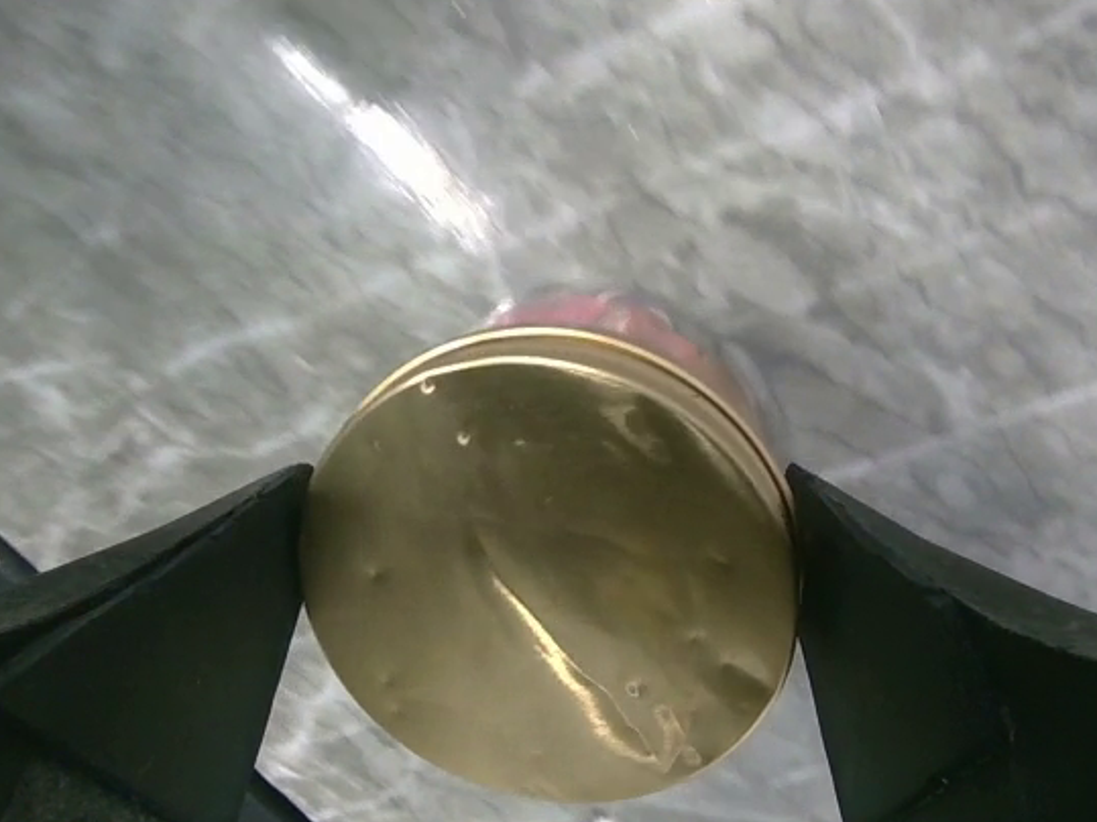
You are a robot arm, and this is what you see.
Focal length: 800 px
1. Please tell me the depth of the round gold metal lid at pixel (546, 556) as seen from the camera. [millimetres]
Roughly 122 millimetres.
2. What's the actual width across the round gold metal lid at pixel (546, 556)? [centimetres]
7.8 centimetres or so.
